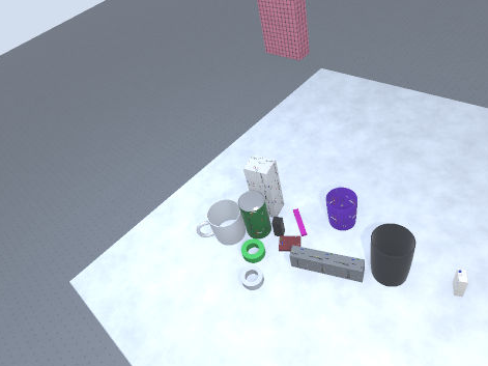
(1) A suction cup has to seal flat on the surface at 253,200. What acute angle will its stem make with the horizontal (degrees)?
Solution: 90 deg
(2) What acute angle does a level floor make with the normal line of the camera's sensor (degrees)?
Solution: 45 deg
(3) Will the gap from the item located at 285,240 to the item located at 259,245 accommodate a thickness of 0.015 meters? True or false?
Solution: true
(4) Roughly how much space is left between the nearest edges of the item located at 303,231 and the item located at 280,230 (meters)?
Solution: 0.035 meters
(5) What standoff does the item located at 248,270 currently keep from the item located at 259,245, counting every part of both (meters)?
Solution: 0.019 meters
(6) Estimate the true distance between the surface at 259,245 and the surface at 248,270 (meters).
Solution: 0.073 meters
